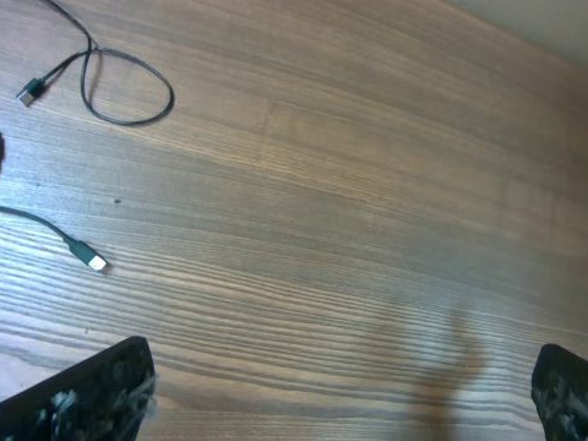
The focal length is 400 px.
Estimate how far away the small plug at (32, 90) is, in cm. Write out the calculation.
Real span ≈ 3.0 cm
Edge pixels: (21, 102), (42, 81)
Span in the image = sqrt((42 - 21)^2 + (102 - 81)^2) = 30 px
Depth = focal length * real span / span in the image = 400 * 3.0 / 30 = 40.0 cm
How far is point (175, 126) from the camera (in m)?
0.462
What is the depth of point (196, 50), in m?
0.491
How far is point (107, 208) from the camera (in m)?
0.417
